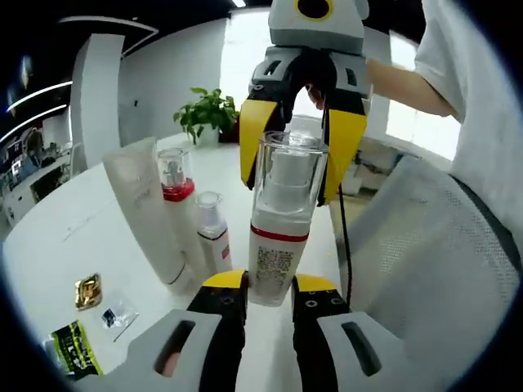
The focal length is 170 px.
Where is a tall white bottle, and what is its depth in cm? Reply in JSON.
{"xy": [291, 162], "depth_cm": 6.3}
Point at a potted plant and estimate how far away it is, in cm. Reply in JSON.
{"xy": [215, 110], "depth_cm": 80.5}
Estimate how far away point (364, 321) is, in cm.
4.7
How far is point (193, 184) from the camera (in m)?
0.18
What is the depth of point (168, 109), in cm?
224.1
